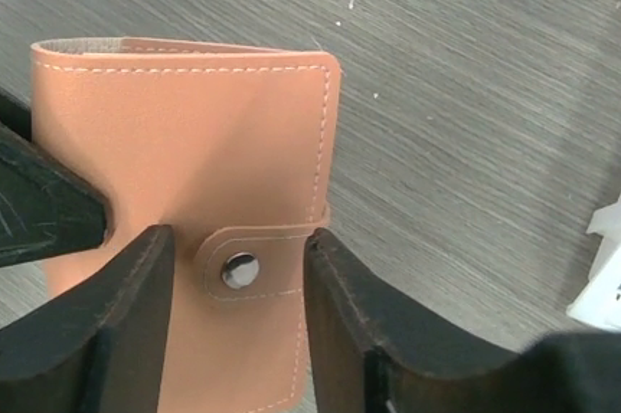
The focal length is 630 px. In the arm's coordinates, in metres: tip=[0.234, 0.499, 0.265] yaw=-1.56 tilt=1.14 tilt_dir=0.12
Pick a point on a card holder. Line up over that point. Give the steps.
Card holder: pixel (189, 125)
Going straight down, the gripper lands at: (234, 241)
Offset right in the picture ≈ -0.006 m
Offset up in the picture ≈ 0.024 m
Picture right, in the arm's axes = (cos(yaw), sin(yaw)) = (cos(-1.56), sin(-1.56)) = (0.011, -1.000)
Picture up, in the arm's axes = (-sin(yaw), cos(yaw)) = (1.000, 0.011)
Move = offset right · picture right + offset up · picture up = -0.006 · (0.011, -1.000) + 0.024 · (1.000, 0.011) = (0.024, 0.006) m
Goal = tip + move = (0.234, 0.499) + (0.024, 0.006) = (0.258, 0.505) m
Distance to move = √(0.024² + 0.006²) = 0.025 m
Lined up to begin with (within 0.02 m)? 0.025 ≥ 0.02, so no
